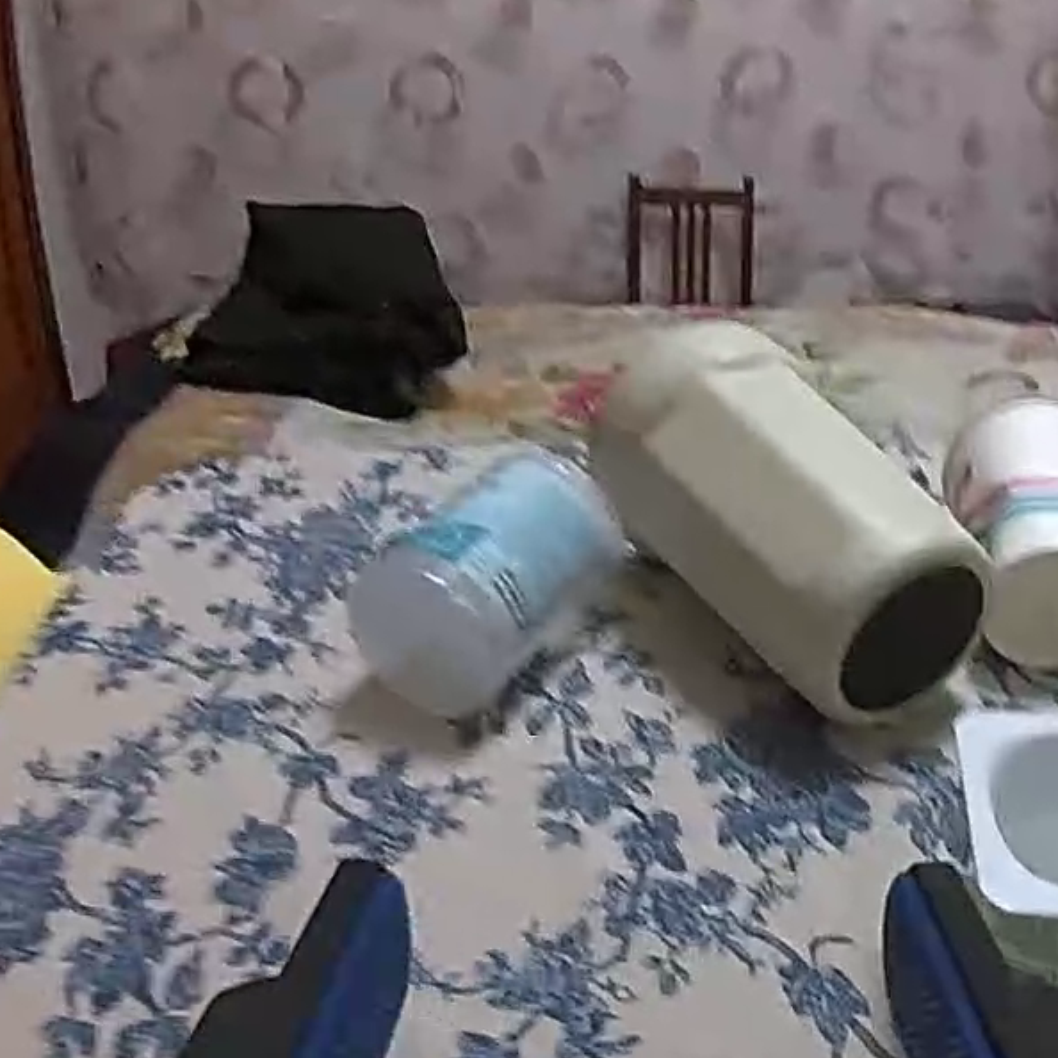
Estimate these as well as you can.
Sliding the blue-white plastic cup at (485, 583) straight sideways in the image until it meets the large cream jug at (786, 528), which direction would it travel: right or left?
A: right
B: left
-> A
To slide the white paper cup at (1044, 528) to the horizontal centre of the photo, which way should it move, right or left?
A: right
B: left
-> B
If the white paper cup at (1044, 528) were pushed sideways until it fit snugly against the large cream jug at (786, 528), which way would it travel in the photo, left or right?
A: left
B: right
-> A
Of the two ends of the x-interval covering the chair at (693, 241) and the blue-white plastic cup at (485, 583), which, right or left, is set by the chair at (693, 241)?
A: left
B: right
-> B
